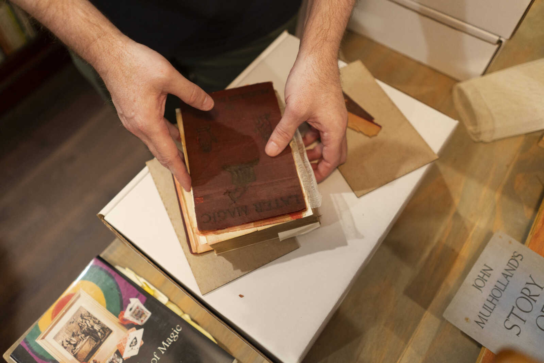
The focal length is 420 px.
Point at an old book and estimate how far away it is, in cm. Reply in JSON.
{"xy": [254, 227], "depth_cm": 46.8}
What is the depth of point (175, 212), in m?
0.558
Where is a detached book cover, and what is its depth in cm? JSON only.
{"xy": [238, 159], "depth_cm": 49.4}
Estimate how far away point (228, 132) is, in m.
0.510
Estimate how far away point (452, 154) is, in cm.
71.1
